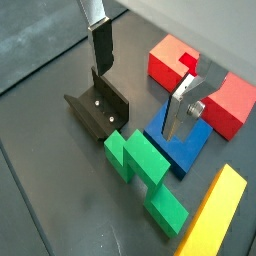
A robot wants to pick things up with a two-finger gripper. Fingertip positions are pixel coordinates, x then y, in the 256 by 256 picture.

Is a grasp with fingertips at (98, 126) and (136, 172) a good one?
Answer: No

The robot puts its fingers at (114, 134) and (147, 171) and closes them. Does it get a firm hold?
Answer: No

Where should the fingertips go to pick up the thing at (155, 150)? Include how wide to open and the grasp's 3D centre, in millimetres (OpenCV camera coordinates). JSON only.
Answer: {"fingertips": [[138, 200], [152, 141]], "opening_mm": 75, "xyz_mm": [31, 47, 235]}

